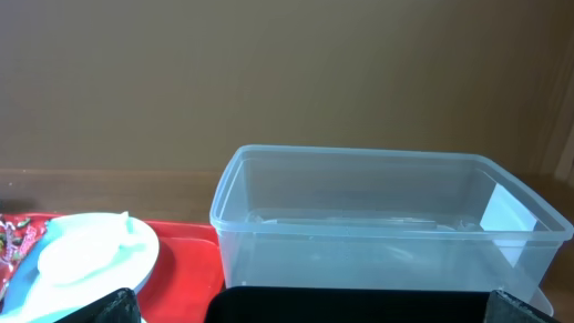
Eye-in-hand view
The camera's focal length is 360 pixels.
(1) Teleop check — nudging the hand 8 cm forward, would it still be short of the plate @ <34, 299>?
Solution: Yes
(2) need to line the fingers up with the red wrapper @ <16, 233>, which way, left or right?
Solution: Left
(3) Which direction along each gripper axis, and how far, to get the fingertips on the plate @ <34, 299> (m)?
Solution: 0.256 m left, 0.168 m down, 0.177 m forward
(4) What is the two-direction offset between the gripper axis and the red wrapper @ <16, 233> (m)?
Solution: 0.320 m left, 0.145 m down
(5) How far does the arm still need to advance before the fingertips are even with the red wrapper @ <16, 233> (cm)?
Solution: About 24.8 cm
